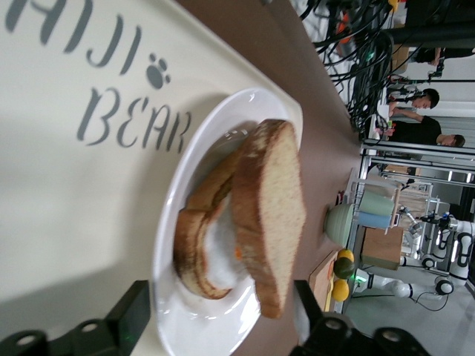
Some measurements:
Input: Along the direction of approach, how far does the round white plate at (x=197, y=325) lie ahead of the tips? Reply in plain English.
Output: Around 5 centimetres forward.
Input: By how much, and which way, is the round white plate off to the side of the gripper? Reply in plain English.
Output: 2 centimetres left or so.
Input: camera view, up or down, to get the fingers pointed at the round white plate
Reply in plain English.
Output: Should be down.
